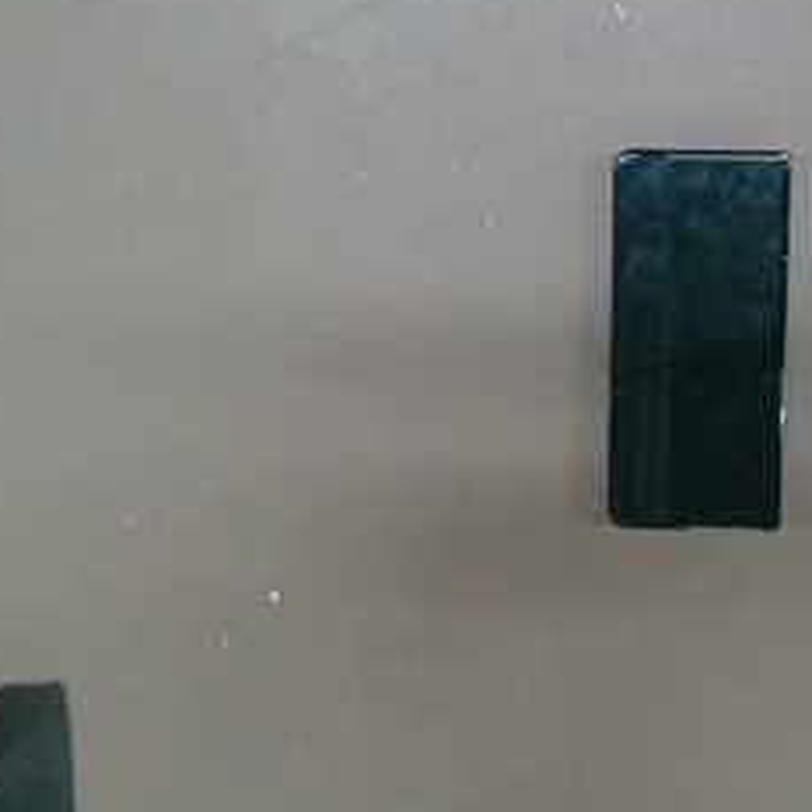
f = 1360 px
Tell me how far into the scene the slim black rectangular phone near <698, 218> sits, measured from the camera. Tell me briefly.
Close to 0.546 m.
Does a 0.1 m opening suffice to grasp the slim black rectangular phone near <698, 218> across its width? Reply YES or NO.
YES
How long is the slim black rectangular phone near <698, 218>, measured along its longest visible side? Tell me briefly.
Around 0.152 m long.
